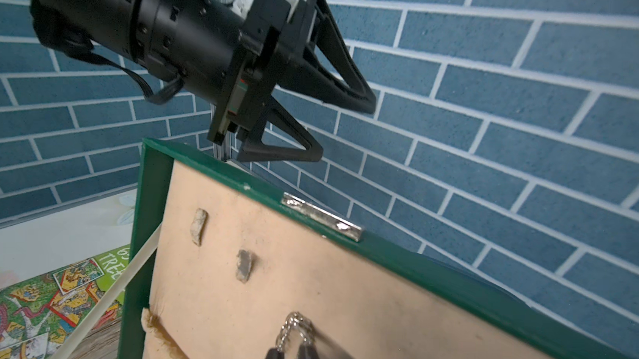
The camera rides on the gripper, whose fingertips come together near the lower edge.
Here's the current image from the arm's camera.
[INFO] the green paperback book seen at (17, 313) forward offset from the fingertips along the approach axis: 111 millimeters
[INFO] lateral correction for the green paperback book seen at (17, 313): left 257 millimeters
